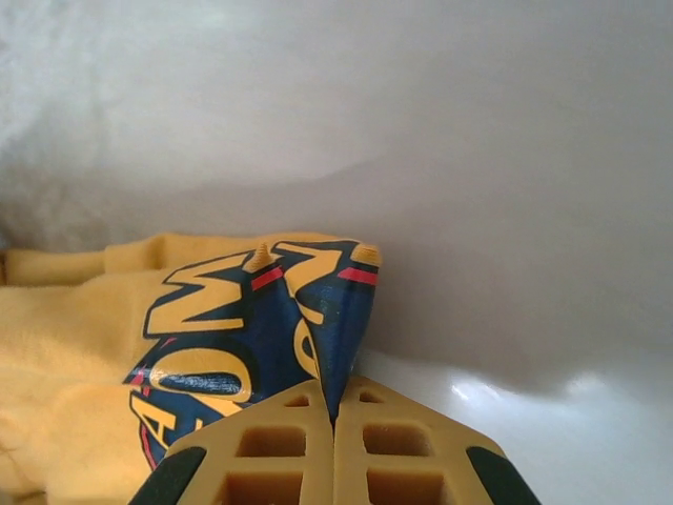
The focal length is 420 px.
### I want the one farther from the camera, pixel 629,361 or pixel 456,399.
pixel 456,399

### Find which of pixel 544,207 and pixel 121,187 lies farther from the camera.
pixel 121,187

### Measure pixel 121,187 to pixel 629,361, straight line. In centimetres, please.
15

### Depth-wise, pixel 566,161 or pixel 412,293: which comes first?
pixel 566,161

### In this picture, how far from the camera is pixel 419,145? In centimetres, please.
9

